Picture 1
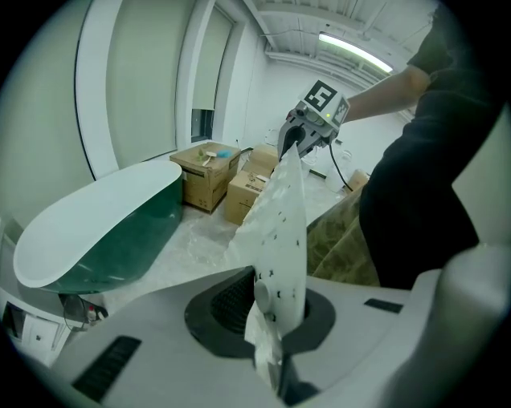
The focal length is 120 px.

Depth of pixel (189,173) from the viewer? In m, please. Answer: 1.07 meters
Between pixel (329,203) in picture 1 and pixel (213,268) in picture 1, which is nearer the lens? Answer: pixel (213,268) in picture 1
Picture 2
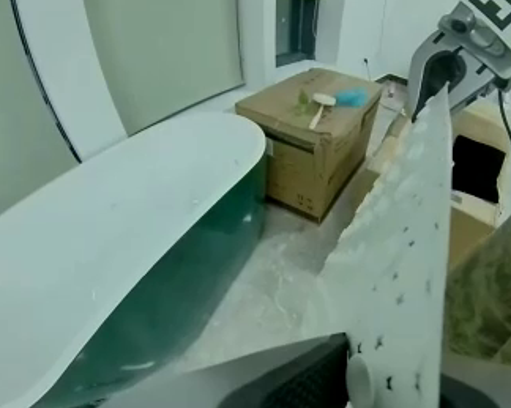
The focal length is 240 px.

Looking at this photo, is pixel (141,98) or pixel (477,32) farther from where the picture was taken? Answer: pixel (141,98)
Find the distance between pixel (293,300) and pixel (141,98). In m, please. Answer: 1.24 meters
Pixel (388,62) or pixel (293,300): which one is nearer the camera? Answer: pixel (293,300)
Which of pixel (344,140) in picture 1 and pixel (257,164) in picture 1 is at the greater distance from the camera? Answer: pixel (344,140) in picture 1
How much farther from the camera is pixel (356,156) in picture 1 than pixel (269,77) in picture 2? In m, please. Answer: 1.46 meters
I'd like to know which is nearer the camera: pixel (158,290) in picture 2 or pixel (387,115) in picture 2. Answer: pixel (158,290) in picture 2
